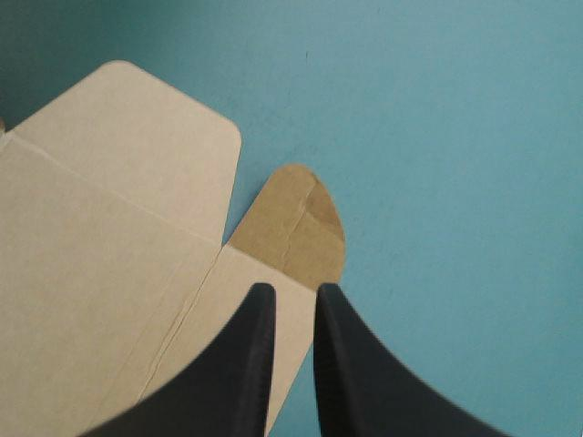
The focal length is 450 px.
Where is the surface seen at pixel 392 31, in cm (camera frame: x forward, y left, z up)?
(42.2, -9.5, 15.5)

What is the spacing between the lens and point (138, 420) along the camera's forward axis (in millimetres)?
61

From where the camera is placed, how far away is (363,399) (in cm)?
6.9

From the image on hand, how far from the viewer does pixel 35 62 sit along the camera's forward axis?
35.7 centimetres

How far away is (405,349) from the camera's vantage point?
14.85 inches

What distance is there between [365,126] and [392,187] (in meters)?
0.059

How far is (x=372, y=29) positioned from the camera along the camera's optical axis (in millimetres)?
418

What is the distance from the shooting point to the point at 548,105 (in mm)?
441

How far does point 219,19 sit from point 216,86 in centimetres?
6.2

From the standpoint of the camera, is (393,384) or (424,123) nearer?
(393,384)

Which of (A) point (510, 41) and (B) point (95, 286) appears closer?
(B) point (95, 286)

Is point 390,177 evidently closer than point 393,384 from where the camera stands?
No

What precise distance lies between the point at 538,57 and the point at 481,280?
230mm

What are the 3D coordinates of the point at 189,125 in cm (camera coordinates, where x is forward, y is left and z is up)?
(37.2, 8.4, 6.0)

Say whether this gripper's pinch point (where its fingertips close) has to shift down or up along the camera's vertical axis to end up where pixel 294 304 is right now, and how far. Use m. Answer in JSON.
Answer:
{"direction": "down", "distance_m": 0.055}

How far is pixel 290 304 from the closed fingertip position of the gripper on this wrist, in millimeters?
249

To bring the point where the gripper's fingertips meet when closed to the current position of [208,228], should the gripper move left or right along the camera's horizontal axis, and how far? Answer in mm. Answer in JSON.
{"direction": "left", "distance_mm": 68}

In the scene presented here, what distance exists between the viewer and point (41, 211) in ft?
1.118

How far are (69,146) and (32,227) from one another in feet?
0.219

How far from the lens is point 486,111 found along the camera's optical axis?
42.7cm

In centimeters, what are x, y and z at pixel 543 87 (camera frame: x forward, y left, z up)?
(44.3, -24.7, 10.7)

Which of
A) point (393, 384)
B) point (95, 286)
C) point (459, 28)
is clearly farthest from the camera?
point (459, 28)

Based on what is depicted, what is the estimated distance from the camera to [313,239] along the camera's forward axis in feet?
1.188

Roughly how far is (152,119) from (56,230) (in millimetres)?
112

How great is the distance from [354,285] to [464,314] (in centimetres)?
10.1

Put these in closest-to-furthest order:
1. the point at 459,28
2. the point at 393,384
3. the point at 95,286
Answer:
the point at 393,384, the point at 95,286, the point at 459,28

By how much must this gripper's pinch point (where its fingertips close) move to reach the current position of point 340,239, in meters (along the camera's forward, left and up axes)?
(0.239, -0.039, -0.002)
